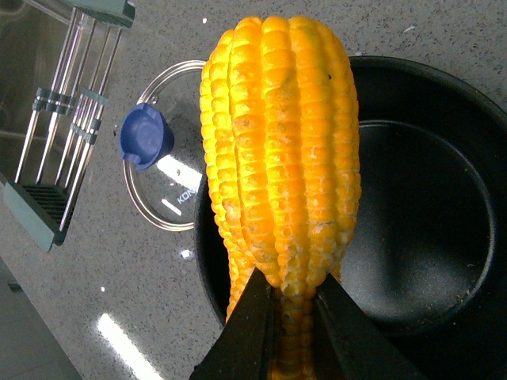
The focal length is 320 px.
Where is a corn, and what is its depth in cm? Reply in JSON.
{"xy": [280, 126], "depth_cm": 8.0}
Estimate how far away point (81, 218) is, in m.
0.422
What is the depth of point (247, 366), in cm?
5.9
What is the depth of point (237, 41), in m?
0.086
